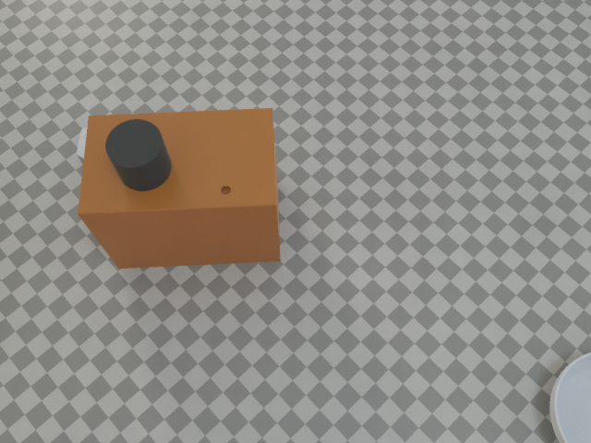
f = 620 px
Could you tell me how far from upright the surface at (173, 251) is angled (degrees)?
0
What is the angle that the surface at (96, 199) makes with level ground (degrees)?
0
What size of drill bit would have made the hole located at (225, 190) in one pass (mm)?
5
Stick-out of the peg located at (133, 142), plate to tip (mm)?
24
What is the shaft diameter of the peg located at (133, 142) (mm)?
27
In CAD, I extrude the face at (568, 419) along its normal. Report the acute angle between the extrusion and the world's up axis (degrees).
0
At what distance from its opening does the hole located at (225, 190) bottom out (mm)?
3
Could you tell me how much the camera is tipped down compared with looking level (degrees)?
65
